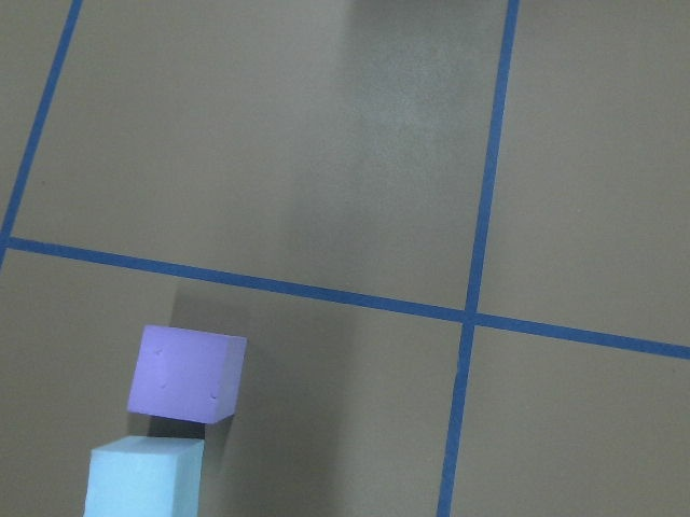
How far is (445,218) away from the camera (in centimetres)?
42.0

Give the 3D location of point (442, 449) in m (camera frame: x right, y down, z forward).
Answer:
(0.076, 0.151, 0.387)

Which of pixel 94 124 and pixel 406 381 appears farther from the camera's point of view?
pixel 94 124

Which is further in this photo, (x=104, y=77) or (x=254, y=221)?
(x=104, y=77)

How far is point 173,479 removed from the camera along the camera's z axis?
0.332 m

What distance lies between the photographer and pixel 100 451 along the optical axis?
33.5 cm

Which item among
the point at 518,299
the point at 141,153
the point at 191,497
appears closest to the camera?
the point at 191,497

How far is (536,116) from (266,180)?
241 millimetres

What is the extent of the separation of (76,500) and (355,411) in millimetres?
230

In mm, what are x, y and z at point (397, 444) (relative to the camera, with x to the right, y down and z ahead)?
(41, 147, 389)

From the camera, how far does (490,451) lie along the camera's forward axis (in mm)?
386

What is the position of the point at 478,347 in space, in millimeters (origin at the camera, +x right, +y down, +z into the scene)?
(107, 73, 400)

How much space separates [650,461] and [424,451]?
17.4 centimetres

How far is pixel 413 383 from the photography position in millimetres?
397

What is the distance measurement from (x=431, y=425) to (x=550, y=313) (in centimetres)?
13.2

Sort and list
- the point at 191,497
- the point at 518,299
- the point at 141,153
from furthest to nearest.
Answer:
the point at 141,153 → the point at 518,299 → the point at 191,497

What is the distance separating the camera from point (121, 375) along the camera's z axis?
40.5 cm

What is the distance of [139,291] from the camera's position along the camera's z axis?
41.7cm

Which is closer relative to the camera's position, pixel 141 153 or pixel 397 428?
pixel 397 428

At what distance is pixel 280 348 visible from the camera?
0.405 metres

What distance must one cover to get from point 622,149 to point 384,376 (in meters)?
0.280

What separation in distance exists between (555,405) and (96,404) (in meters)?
0.367

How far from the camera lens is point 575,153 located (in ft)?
1.396
